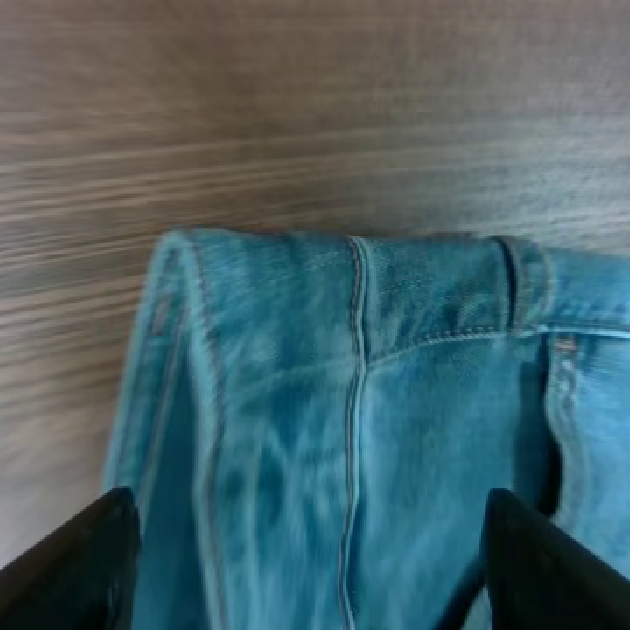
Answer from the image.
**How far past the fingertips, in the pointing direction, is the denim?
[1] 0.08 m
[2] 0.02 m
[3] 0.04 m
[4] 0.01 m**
3

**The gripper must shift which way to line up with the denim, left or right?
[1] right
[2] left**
1

